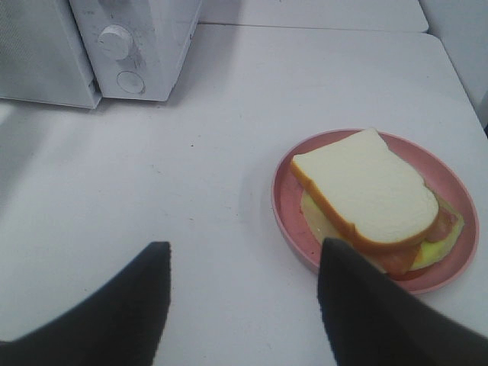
Prompt: Does the TCP fall short of the sandwich at (366,191) after 6 inches along its heading? True or false?
Response: True

Prompt: What forward advance puts the fingertips level with the round pink plate at (285,205)? Answer in a sentence.
Response: Along the gripper's pointing direction, the round pink plate at (285,205) lies ahead of the fingertips by 10.6 inches.

Prompt: Right or left: which way to slide the gripper toward the sandwich at (366,191)? Answer in a sentence.
Response: To bring the tool in line with the sandwich at (366,191), nudge it right.

